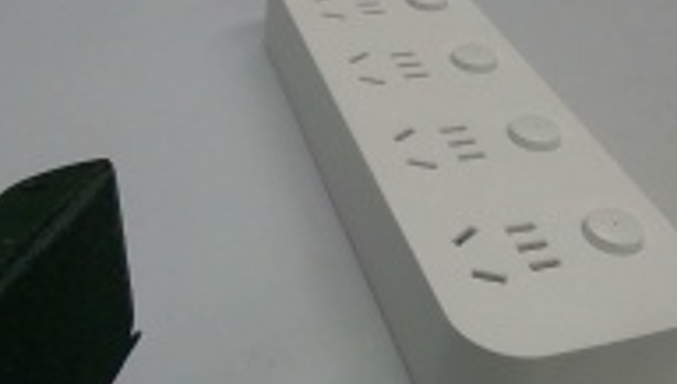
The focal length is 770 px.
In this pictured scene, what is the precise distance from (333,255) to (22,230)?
138 mm

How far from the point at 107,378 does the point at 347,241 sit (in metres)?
0.13

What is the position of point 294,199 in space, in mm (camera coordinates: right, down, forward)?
(-13, 2, 236)

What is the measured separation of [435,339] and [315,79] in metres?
0.10

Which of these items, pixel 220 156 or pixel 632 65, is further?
pixel 632 65

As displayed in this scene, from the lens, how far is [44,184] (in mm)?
96

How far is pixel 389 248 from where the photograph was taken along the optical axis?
19.0cm

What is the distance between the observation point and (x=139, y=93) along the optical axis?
27.8cm

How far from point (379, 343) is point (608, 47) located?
0.658 ft

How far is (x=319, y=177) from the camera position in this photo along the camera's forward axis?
24.4 cm

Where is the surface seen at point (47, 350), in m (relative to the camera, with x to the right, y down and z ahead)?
(-0.031, 0.017, 0.082)

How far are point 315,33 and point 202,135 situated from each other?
0.05 m

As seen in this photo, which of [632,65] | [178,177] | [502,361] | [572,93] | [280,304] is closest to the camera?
[502,361]

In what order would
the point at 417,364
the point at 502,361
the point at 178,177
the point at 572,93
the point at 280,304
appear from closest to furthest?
the point at 502,361 < the point at 417,364 < the point at 280,304 < the point at 178,177 < the point at 572,93

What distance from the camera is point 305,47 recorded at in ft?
0.82

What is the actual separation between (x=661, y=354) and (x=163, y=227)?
0.450 ft

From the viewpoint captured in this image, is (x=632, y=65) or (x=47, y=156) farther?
(x=632, y=65)

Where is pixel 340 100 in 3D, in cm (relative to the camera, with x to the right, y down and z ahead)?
(0.1, -2.6, 22.3)

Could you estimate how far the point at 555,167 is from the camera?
20.5cm

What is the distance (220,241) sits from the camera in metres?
0.22

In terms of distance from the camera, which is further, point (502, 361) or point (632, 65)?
point (632, 65)

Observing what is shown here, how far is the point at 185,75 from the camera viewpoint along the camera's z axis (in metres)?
0.29

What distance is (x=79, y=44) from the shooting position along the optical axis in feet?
1.00
